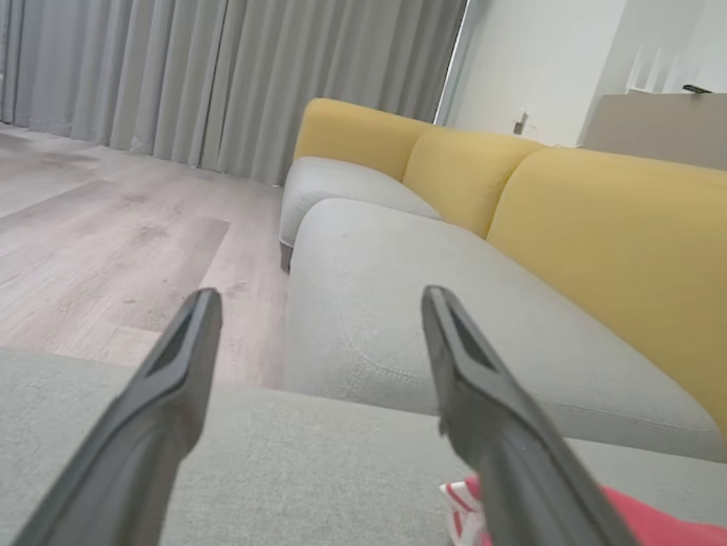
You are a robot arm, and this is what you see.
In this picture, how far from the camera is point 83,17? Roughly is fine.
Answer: About 312cm
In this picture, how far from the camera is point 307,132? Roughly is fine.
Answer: About 283cm
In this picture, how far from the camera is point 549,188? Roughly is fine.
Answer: About 142cm
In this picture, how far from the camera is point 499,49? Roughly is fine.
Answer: About 279cm
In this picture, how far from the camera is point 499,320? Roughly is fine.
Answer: About 79cm
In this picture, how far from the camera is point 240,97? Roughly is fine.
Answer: About 343cm
